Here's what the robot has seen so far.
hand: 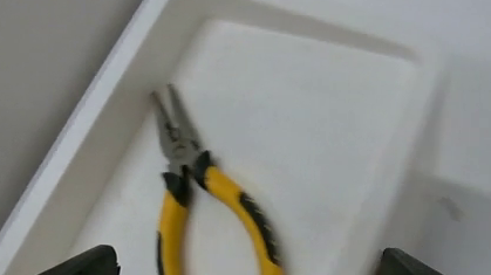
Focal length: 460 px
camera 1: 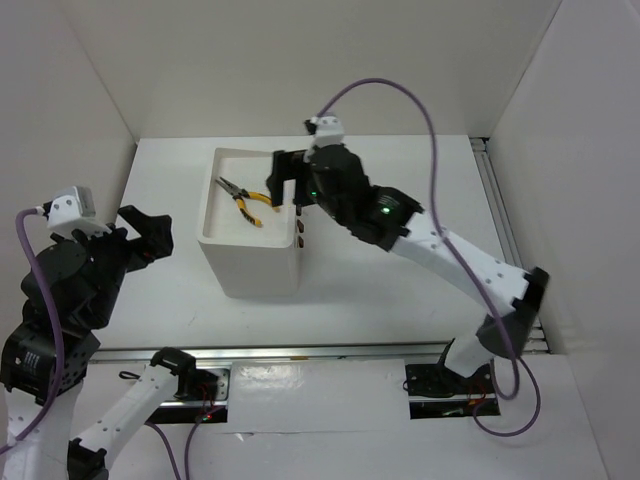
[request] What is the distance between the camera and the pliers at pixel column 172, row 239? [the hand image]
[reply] About 26.7 centimeters.
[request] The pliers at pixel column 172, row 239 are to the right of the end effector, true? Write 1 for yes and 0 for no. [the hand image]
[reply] 0
